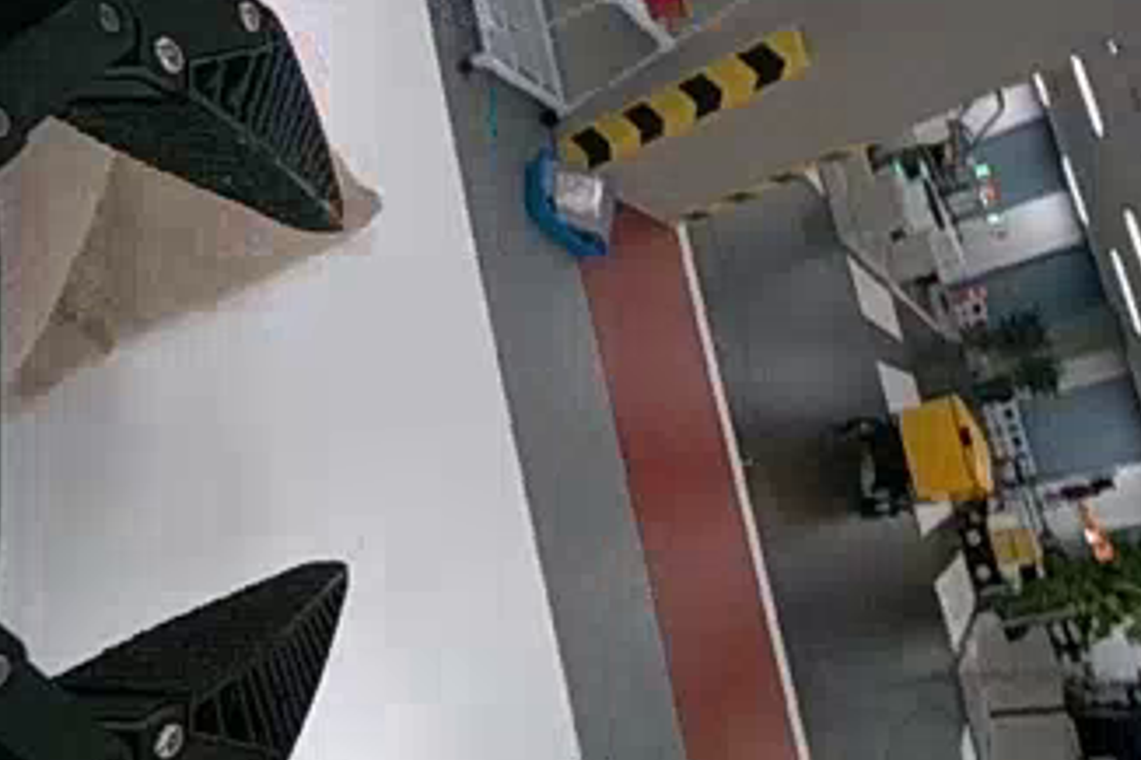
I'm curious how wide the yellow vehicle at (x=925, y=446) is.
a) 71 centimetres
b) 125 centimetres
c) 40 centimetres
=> a
